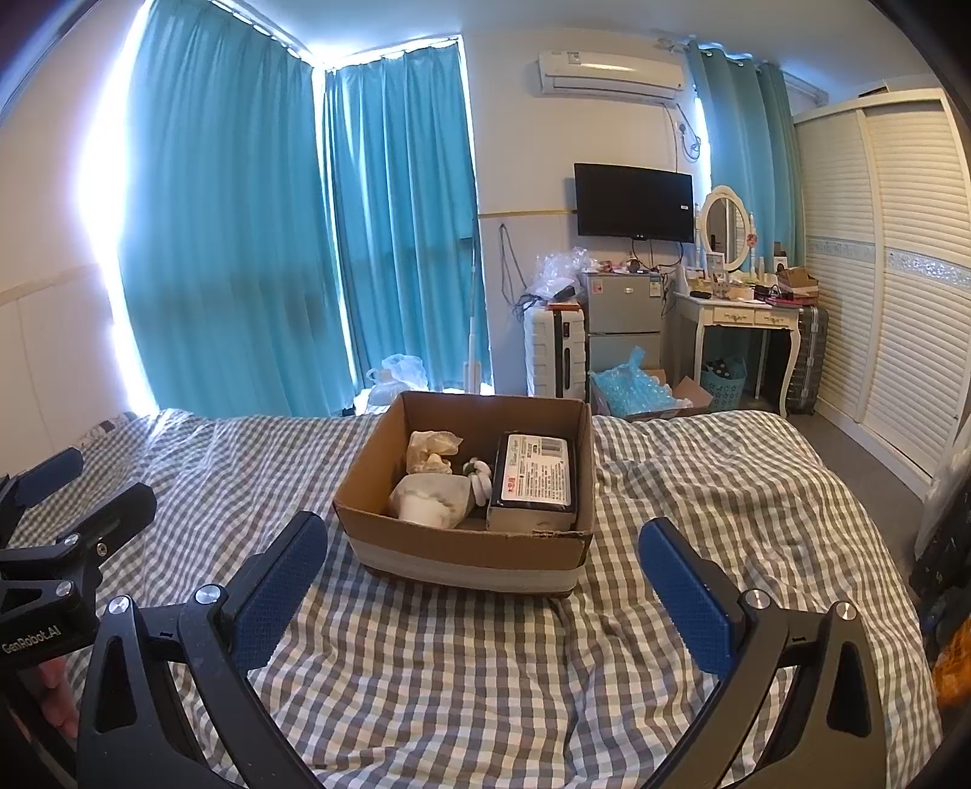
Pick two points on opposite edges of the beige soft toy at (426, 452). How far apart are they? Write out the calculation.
Actual size ≈ 5.7 cm
Edge pixels: (406, 452), (457, 452)
Apparent size = 457 - 406 = 51 px
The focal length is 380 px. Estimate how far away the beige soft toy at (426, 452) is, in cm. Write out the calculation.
Distance = focal length · actual size / apparent size = 380 · 5.7 / 51 = 42.5 cm
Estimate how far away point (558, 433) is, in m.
0.423
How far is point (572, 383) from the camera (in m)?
1.846
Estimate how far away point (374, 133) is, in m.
1.761
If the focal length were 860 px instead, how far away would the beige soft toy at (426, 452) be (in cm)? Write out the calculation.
Distance = focal length · actual size / apparent size = 860 · 5.7 / 51 = 96.1 cm
